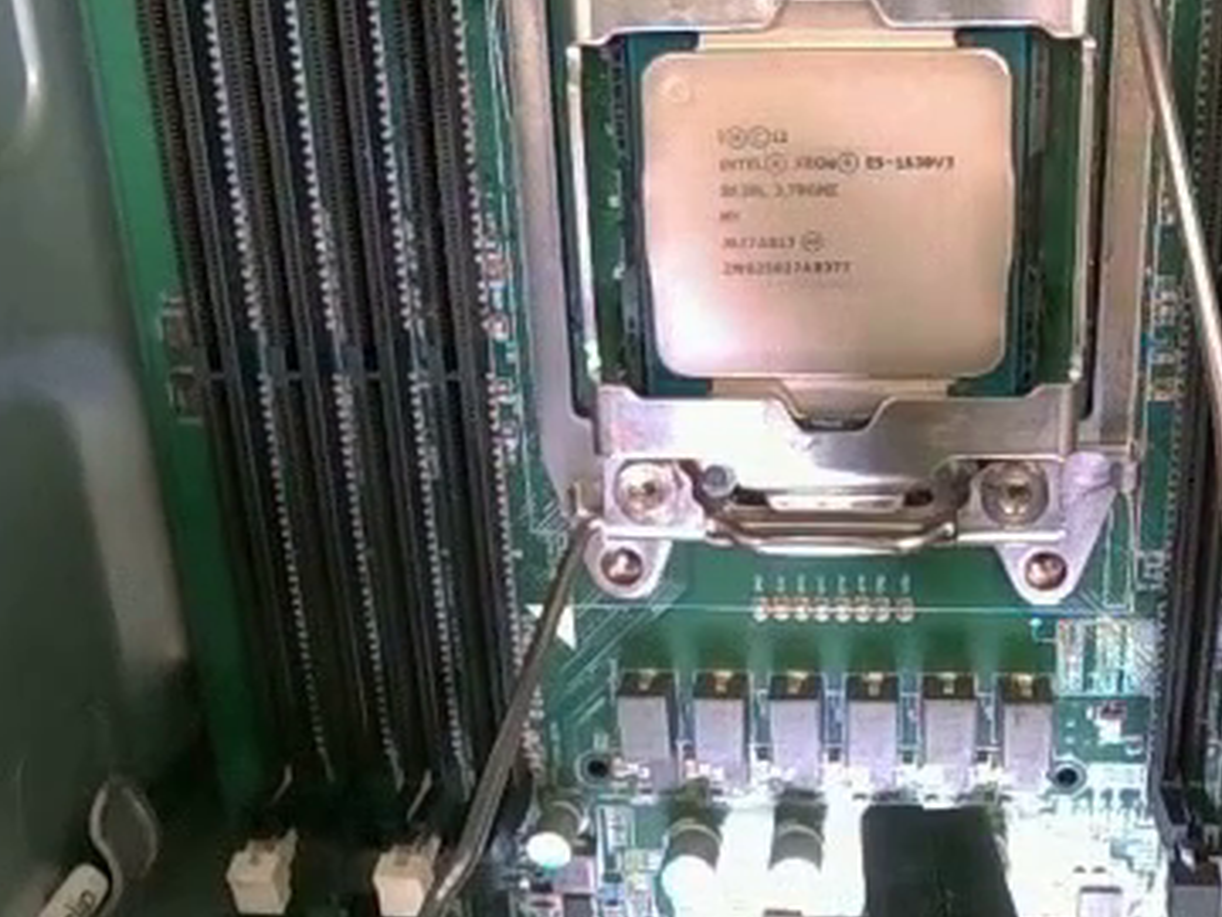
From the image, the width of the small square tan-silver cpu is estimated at 4.3 centimetres.
